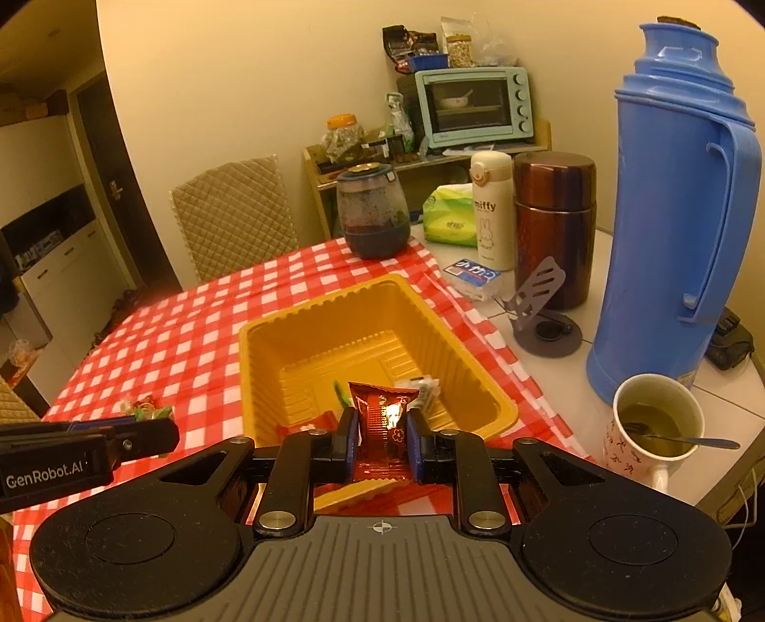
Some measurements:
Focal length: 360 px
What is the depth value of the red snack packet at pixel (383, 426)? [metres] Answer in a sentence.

Seen from the camera, the red snack packet at pixel (383, 426) lies at a depth of 0.134 m.

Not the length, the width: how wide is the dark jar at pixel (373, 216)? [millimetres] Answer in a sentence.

From the image, the width of the dark jar at pixel (373, 216) is estimated at 120 mm.

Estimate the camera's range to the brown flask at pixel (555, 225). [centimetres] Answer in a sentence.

The brown flask at pixel (555, 225) lies at roughly 37.7 cm from the camera.

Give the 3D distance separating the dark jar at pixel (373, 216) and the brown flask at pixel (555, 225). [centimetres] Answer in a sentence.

The estimated distance from the brown flask at pixel (555, 225) to the dark jar at pixel (373, 216) is 31.3 cm.

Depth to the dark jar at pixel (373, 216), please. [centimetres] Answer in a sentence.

Seen from the camera, the dark jar at pixel (373, 216) lies at a depth of 58.9 cm.

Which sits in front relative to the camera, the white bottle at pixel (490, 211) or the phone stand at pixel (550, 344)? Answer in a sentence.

Comparing the white bottle at pixel (490, 211) with the phone stand at pixel (550, 344), the nearer to the camera is the phone stand.

